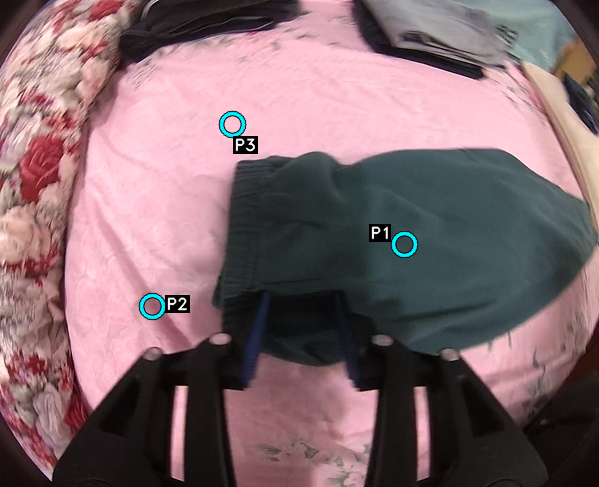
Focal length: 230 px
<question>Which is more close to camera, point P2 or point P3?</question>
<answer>Point P2.</answer>
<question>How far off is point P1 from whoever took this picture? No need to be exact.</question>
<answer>Approx. 13 centimeters.</answer>
